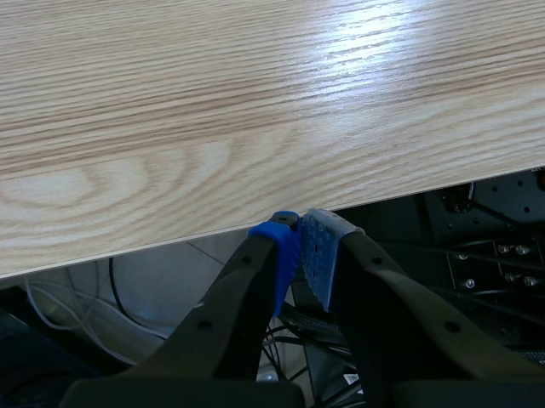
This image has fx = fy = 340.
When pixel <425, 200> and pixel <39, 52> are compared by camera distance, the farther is pixel <425, 200>.
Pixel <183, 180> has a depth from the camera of 128 mm.
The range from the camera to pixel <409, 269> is 362 mm.
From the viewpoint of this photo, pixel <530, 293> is 317 mm away.
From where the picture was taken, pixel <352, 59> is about 135 mm away.
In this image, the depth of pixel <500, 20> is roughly 140 mm.
